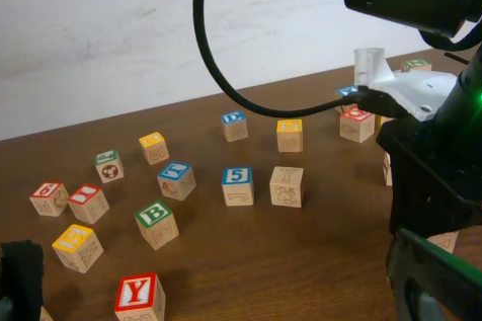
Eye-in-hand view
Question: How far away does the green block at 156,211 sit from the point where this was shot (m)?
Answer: 0.326 metres

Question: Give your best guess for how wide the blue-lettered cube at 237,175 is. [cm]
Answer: 3.1 centimetres

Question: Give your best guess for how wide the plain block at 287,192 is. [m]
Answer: 0.031 metres

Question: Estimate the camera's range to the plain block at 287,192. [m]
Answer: 0.329 metres

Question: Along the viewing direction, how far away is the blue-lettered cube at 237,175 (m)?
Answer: 0.351 metres

